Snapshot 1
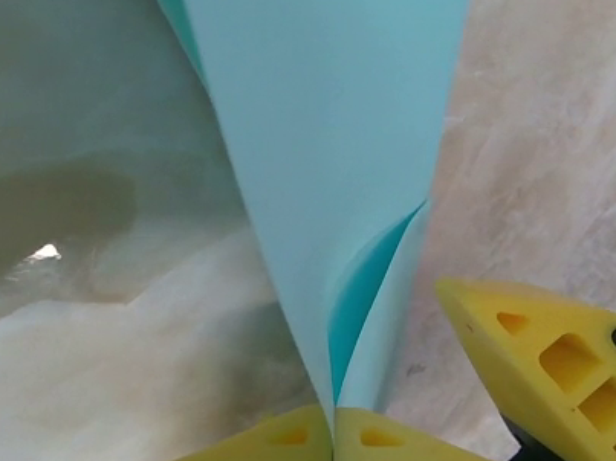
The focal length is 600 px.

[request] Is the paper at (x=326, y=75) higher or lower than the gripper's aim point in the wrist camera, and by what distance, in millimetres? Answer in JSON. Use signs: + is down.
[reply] {"down_mm": -46}
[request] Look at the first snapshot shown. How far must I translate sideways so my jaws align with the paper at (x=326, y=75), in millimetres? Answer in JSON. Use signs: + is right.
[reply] {"right_mm": -2}
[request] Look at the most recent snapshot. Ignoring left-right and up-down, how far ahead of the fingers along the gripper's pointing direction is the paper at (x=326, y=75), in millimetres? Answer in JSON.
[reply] {"value_mm": 45}
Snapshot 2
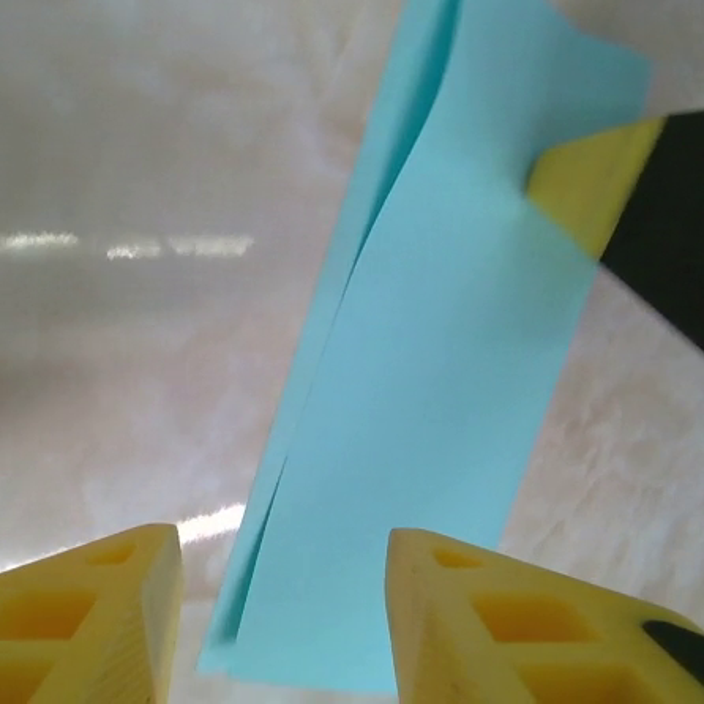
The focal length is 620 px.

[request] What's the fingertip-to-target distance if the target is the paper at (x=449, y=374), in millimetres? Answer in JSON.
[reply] {"value_mm": 96}
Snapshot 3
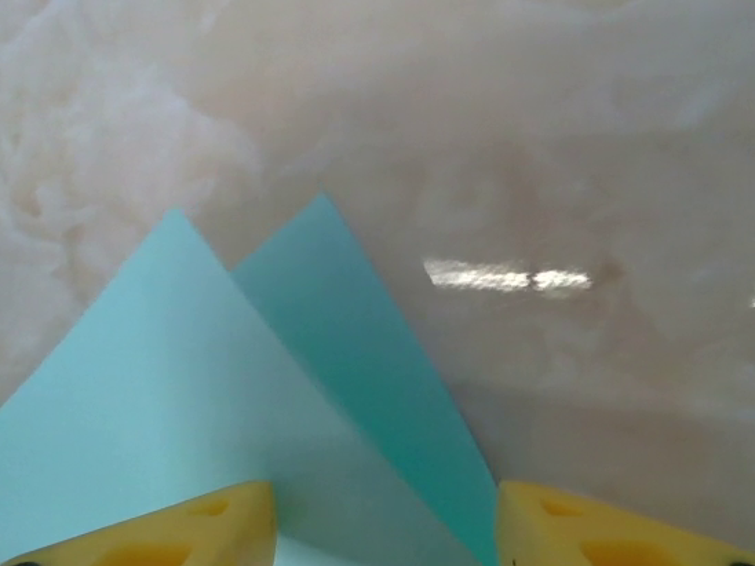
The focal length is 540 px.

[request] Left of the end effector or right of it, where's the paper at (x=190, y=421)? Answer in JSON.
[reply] {"value": "left"}
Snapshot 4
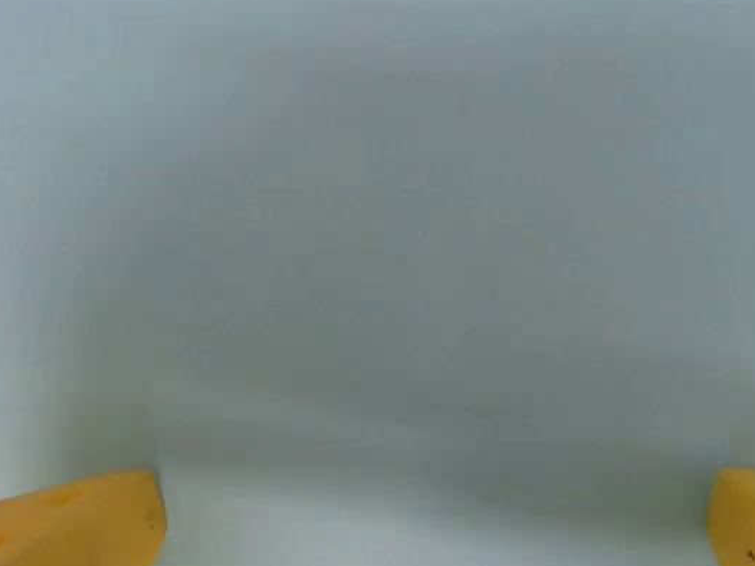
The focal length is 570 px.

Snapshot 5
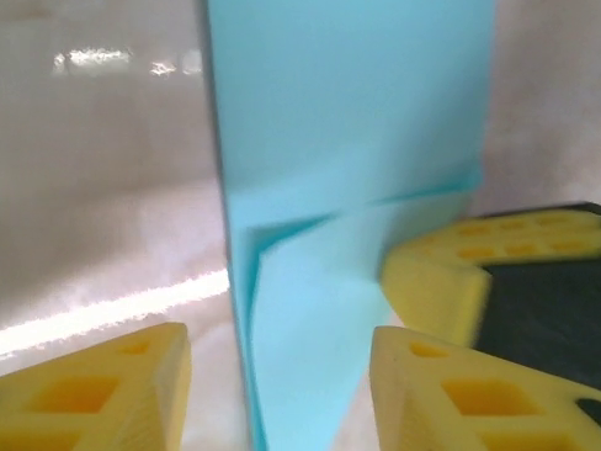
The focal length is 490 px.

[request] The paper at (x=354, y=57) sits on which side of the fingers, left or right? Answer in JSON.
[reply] {"value": "right"}
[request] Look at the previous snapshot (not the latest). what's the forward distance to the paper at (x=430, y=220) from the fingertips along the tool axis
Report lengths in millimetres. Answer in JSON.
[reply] {"value_mm": 13}
